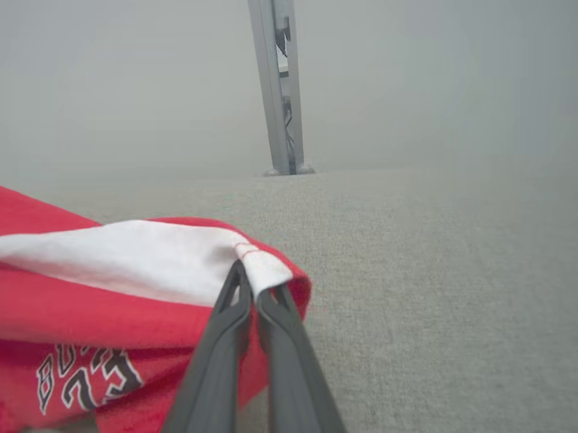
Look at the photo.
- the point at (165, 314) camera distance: 4.3 in.
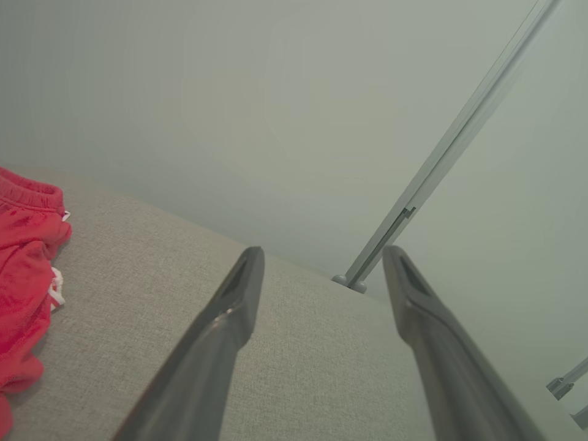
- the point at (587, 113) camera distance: 25.3 in.
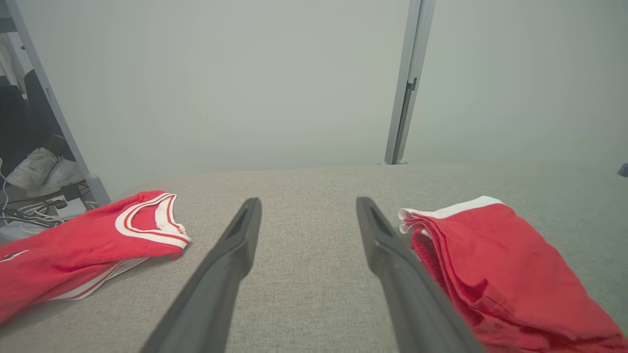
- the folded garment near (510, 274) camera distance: 8.1 in.
